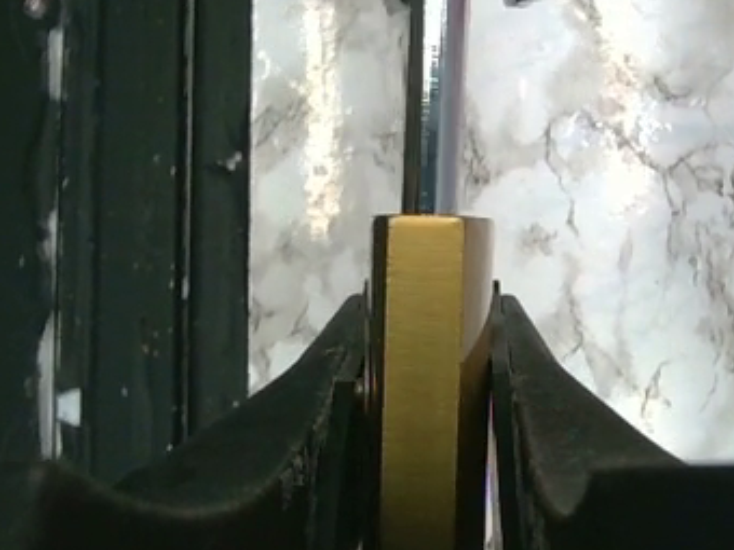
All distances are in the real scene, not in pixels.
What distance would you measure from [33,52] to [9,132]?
0.04 m

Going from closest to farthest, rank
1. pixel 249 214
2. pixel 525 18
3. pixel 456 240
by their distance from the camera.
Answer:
pixel 456 240 < pixel 525 18 < pixel 249 214

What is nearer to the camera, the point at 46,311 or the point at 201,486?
the point at 201,486

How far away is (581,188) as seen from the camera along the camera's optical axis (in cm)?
39.5

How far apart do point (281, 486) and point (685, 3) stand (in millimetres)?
378

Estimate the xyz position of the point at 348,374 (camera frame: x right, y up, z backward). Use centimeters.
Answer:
(-0.2, -1.3, -11.4)

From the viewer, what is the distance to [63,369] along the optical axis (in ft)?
1.46

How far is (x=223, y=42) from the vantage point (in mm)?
438

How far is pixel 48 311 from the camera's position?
44.5cm

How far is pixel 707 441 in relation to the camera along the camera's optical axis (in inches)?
15.03

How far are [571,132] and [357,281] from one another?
12.6 cm

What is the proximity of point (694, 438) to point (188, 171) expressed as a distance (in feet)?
0.92

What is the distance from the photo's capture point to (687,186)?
0.39 meters

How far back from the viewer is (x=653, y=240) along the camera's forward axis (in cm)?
38.8

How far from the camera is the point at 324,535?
0.10 metres

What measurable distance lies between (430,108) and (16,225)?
39.1cm

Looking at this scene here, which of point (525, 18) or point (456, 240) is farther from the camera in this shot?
point (525, 18)

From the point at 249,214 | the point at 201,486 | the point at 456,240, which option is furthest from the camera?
the point at 249,214

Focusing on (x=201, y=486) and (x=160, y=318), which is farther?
(x=160, y=318)

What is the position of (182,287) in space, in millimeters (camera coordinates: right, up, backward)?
(-91, -6, -439)

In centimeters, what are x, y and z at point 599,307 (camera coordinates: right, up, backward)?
(10.9, -1.5, -39.3)

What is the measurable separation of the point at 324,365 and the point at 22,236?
14.78 inches

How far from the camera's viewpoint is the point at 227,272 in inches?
17.11
